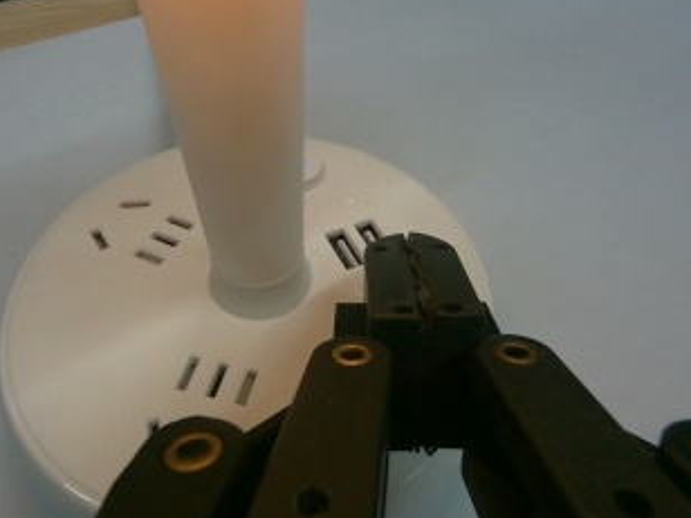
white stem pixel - (x=236, y=137)
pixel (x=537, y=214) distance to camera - 183 mm.
